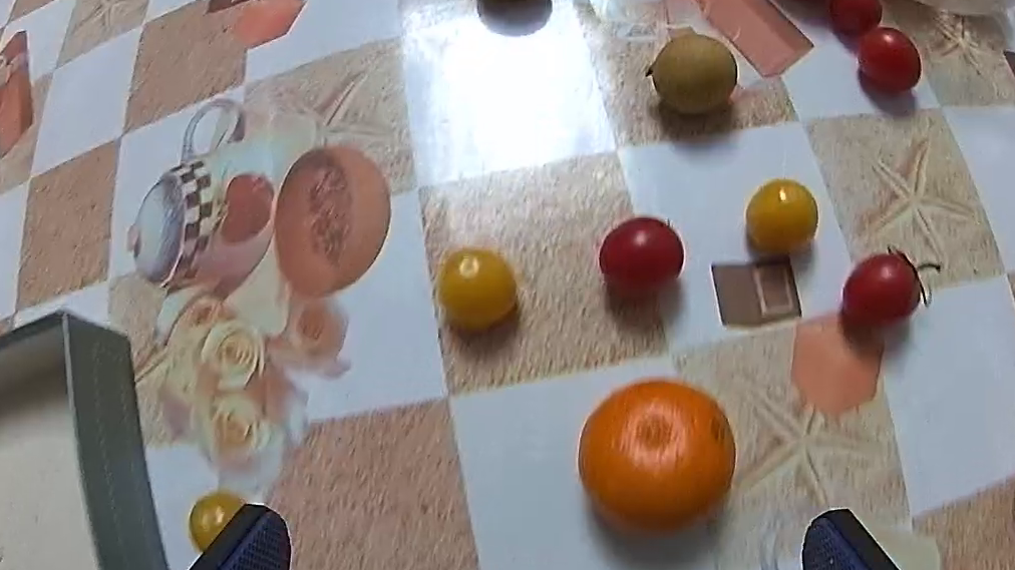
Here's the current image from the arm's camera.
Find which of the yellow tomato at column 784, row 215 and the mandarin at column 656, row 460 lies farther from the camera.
the yellow tomato
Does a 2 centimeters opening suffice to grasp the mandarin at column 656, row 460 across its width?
no
